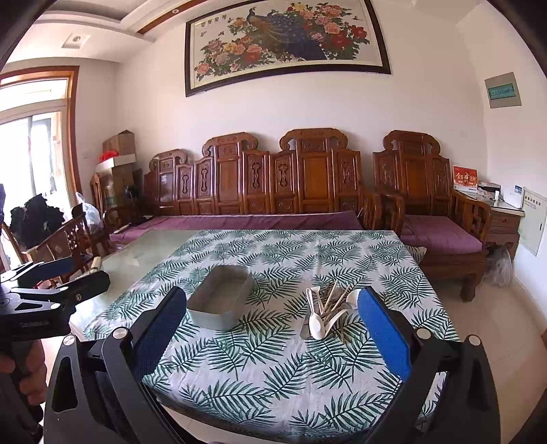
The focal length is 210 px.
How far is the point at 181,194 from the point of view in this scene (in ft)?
6.067

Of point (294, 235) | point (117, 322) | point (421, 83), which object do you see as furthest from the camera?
point (421, 83)

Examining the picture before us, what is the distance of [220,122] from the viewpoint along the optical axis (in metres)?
1.630

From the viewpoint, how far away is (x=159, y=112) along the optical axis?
1.707 m

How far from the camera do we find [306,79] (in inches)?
52.65

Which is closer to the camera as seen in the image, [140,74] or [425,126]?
[425,126]

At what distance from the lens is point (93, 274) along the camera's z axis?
0.396 feet

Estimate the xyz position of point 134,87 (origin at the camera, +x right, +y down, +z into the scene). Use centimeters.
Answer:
(-163.5, -169.8, 164.5)

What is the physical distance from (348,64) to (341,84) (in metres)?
0.202

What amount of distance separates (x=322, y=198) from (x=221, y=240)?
892mm

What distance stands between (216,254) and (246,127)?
1239mm

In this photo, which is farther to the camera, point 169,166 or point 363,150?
point 169,166

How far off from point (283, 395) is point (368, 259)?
1.751 feet

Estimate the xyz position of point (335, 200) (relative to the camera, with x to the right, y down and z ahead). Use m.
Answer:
(0.471, -0.221, 1.506)

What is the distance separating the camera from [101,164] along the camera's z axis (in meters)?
1.598

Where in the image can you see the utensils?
(327, 311)

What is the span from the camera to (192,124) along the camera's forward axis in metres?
1.686

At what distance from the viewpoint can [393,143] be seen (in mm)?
1323
